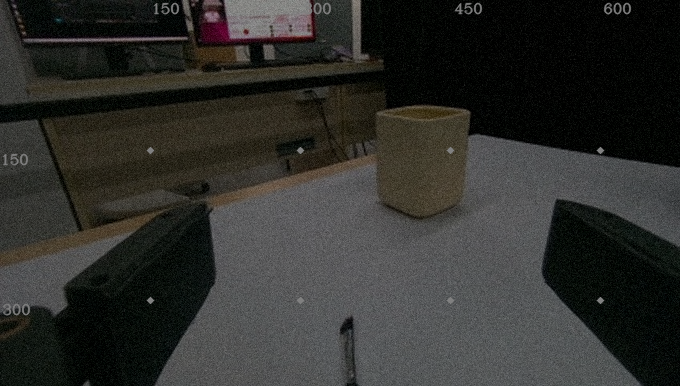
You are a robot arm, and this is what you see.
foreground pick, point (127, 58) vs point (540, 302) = point (540, 302)
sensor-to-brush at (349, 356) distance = 0.21 meters
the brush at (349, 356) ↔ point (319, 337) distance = 0.03 meters
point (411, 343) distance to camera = 0.22 meters
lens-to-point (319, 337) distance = 0.23 meters
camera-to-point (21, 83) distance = 1.02 meters
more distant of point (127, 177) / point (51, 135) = point (127, 177)
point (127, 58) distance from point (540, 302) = 1.88 meters
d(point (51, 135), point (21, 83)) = 0.17 meters
